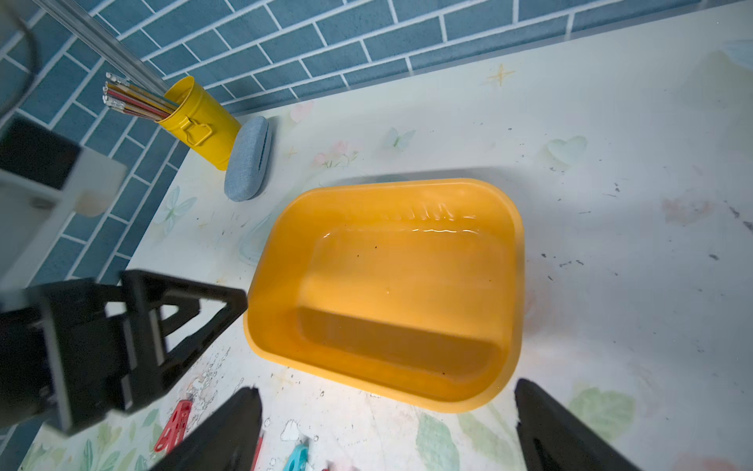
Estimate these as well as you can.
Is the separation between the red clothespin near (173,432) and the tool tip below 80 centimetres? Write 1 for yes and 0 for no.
1

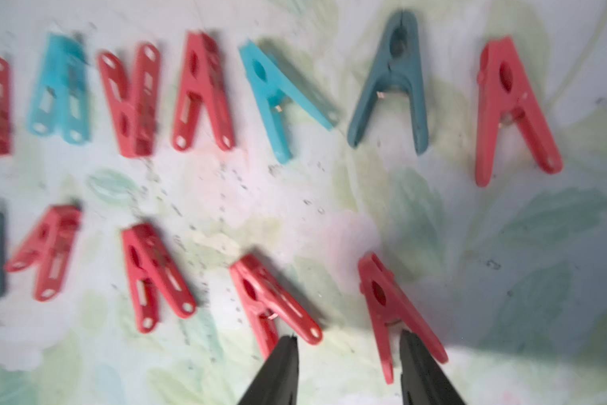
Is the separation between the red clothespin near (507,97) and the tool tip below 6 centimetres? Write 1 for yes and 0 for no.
0

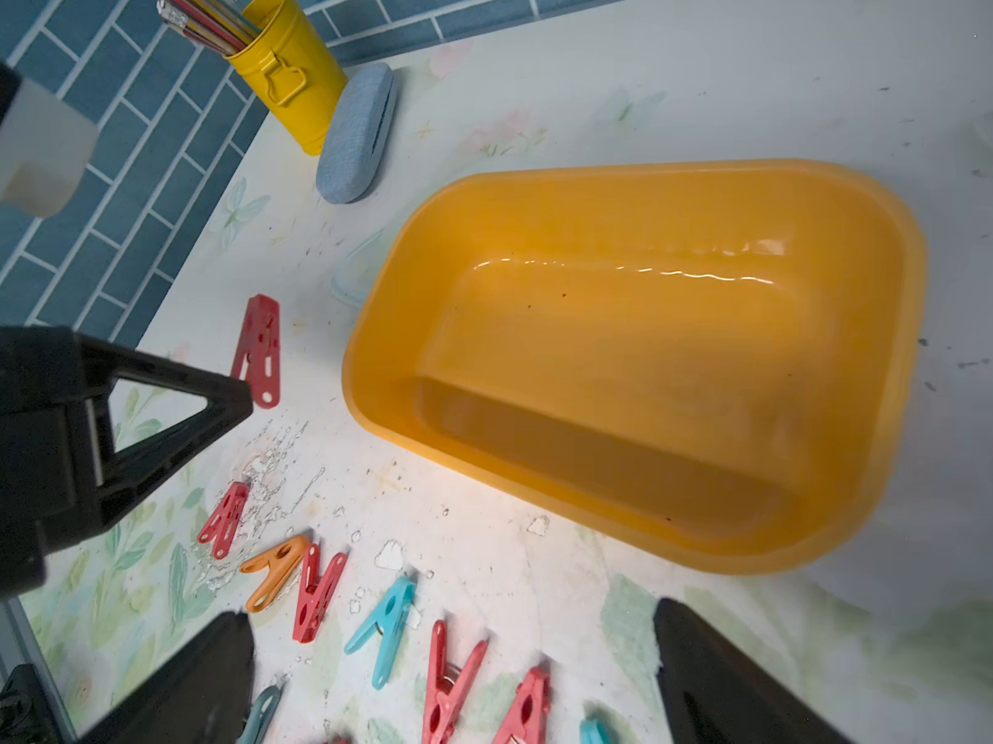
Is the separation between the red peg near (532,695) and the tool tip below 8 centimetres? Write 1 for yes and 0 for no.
0

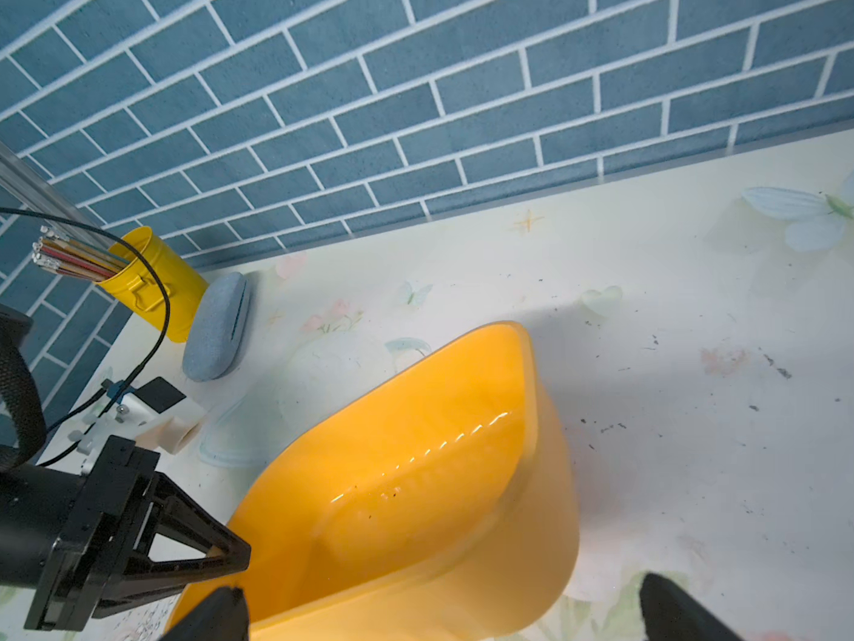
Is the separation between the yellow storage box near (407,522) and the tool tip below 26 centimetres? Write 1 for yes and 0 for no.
1

